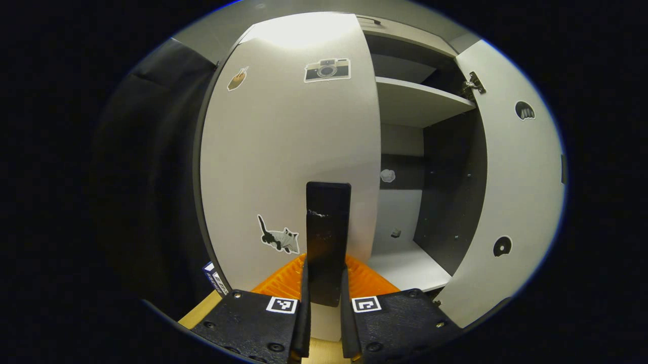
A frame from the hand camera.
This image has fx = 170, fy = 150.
Which is further off, the point at 222,122 or the point at 345,266?
Answer:
The point at 222,122 is the more distant one.
Which is further off, the point at 346,82 or the point at 217,133?
Answer:
The point at 217,133 is the more distant one.
How far into the scene is the point at 432,91, counting from the camera, in centimetres?
Answer:
I'd estimate 13.0 cm.
Find the depth of the point at 303,211. I need it in centimetres.
Answer:
I'd estimate 14.1 cm.
distance camera the point at 239,132
I need it in centimetres.
Answer:
Its depth is about 14.4 cm.
